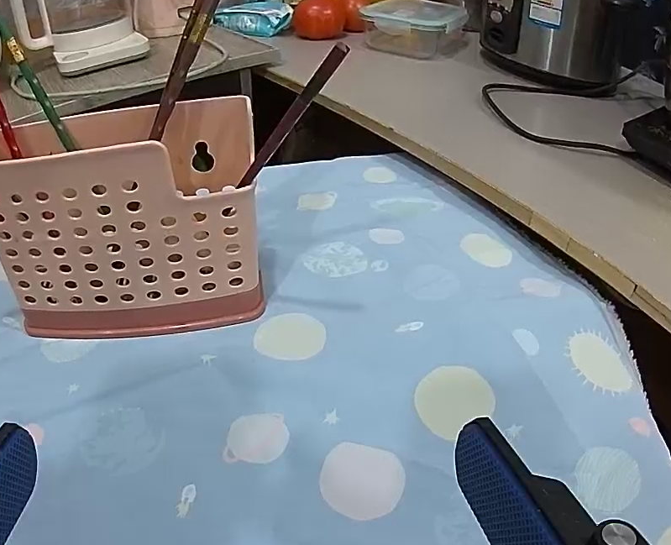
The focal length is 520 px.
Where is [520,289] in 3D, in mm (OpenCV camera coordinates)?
(150, 13, 403)

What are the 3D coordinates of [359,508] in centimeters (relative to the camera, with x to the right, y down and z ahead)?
(1.6, 12.4, 25.8)

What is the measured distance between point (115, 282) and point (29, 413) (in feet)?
0.347

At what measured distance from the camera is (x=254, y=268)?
1.146ft

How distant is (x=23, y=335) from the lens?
0.337 metres

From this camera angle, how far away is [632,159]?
54.3 centimetres

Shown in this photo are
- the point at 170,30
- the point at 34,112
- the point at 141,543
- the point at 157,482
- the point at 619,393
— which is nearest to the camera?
the point at 141,543

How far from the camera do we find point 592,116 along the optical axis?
0.636 meters

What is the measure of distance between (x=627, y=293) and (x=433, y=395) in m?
0.197

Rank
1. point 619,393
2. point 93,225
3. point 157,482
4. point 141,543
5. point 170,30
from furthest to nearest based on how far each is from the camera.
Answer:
point 170,30
point 619,393
point 93,225
point 157,482
point 141,543

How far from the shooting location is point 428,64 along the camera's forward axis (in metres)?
0.747

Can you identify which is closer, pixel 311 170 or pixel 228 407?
pixel 228 407

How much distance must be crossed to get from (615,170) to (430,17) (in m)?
0.389

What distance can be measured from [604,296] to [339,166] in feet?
0.986

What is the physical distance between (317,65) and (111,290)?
52.6 cm

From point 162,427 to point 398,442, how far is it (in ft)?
0.459

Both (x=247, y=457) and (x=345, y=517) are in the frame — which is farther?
(x=247, y=457)

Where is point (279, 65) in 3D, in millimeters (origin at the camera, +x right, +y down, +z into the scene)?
(-74, -304, 719)

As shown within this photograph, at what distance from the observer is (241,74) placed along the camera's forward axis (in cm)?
70.6

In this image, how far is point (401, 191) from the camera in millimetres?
515

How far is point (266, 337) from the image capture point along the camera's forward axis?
353 millimetres

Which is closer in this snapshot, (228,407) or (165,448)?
(165,448)

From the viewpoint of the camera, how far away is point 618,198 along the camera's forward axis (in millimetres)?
469
